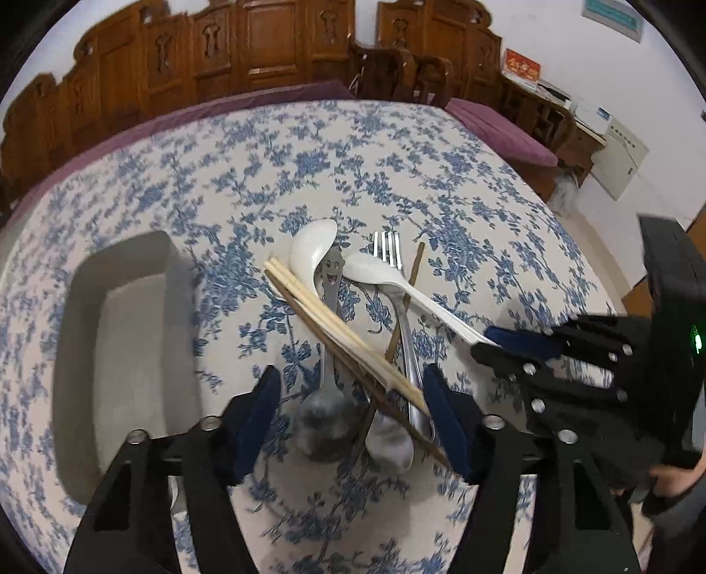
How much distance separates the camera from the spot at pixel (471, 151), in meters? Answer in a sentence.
The camera sees the spot at pixel (471, 151) at a depth of 0.410 m.
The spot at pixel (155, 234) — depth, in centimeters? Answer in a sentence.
The distance between the lens and the spot at pixel (155, 234) is 17.5 cm.
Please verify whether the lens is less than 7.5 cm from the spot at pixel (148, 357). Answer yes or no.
No.
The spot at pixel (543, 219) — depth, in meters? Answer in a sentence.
In this image, the depth of the spot at pixel (543, 219) is roughly 0.328 m.
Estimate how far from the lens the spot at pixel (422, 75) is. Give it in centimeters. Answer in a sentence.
From the viewpoint of this photo, the spot at pixel (422, 75) is 61.9 cm away.
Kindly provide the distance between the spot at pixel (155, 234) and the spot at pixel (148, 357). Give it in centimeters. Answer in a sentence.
The straight-line distance between the spot at pixel (155, 234) and the spot at pixel (148, 357) is 10.1 cm.
